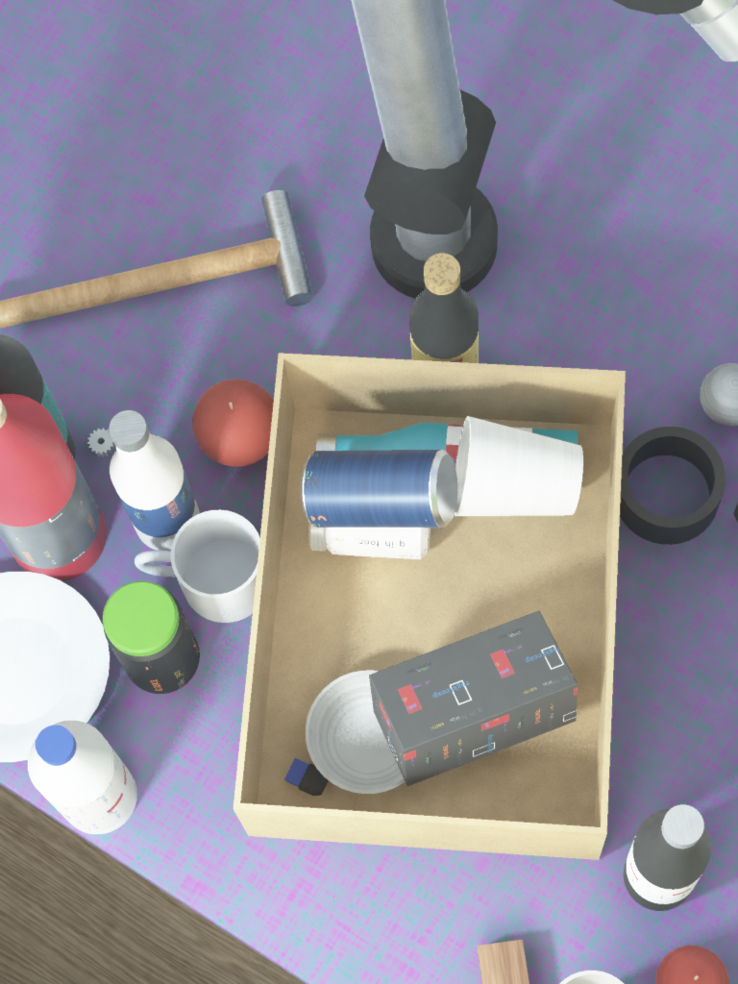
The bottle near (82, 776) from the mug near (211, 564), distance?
0.29 m.
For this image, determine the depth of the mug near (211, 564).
1.90 m.
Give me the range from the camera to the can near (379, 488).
1.77 m.
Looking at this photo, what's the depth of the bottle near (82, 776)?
1.68 m.
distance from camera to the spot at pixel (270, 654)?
1.86 m.
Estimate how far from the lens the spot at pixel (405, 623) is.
1.87 m.
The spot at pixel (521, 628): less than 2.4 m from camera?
Yes.
